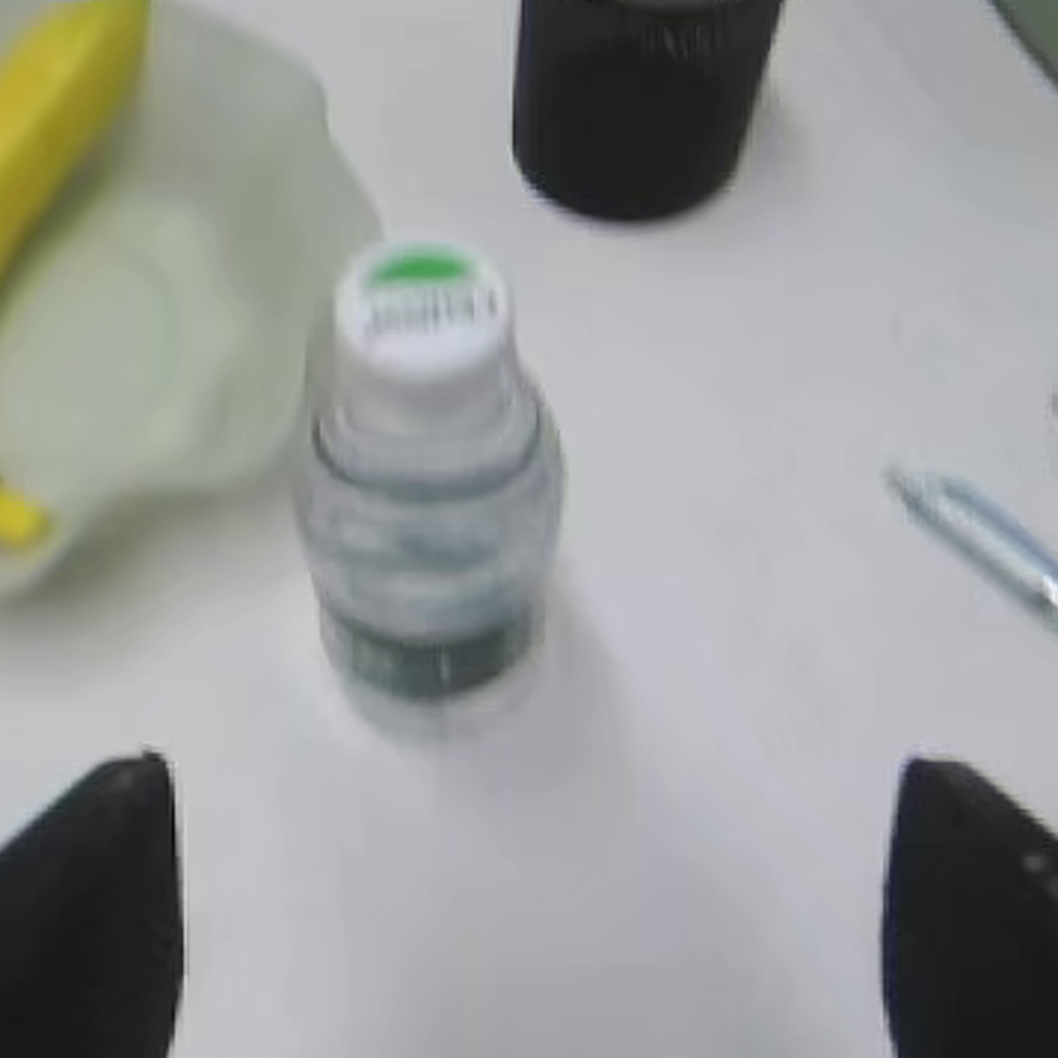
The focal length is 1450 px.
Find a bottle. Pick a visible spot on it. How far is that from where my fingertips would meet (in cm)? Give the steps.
Where the fingertips would meet: pixel (531, 902), depth: about 12.0 cm
Bottle: pixel (428, 487), depth: about 27.5 cm
Forward = object depth - fingertip depth = 27.5 - 12.0 = 15.5 cm
Right of the fingertips: about -1.6 cm
Down from the fingertips: about -3.2 cm
Distance = sqrt(forward^2 + right^2 + down^2) = sqrt(15.5^2 + (-1.6)^2 + (-3.2)^2) = 15.9 cm
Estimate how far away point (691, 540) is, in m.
0.418
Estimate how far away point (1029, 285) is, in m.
0.463
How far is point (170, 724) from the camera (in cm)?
38.8
